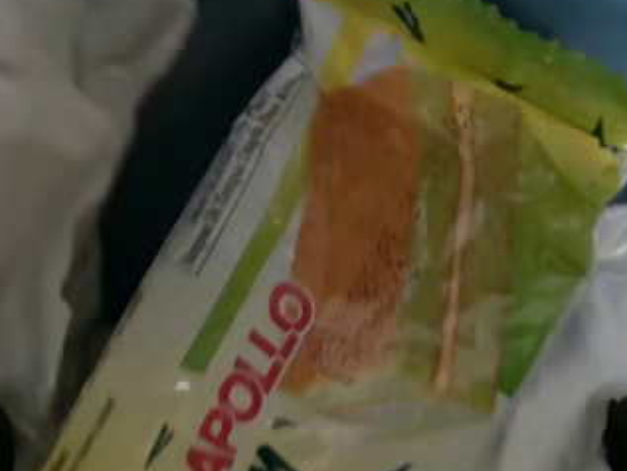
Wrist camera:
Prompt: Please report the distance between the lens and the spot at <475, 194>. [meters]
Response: Estimated at 0.091 m.

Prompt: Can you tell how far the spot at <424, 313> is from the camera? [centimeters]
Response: Maybe 9.3 cm.

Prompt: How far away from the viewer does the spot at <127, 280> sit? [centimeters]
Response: I'd estimate 10.9 cm.

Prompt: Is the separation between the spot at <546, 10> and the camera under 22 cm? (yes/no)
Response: yes

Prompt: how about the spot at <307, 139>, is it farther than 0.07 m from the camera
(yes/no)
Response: yes

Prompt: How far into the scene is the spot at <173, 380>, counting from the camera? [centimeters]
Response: I'd estimate 8.8 cm.

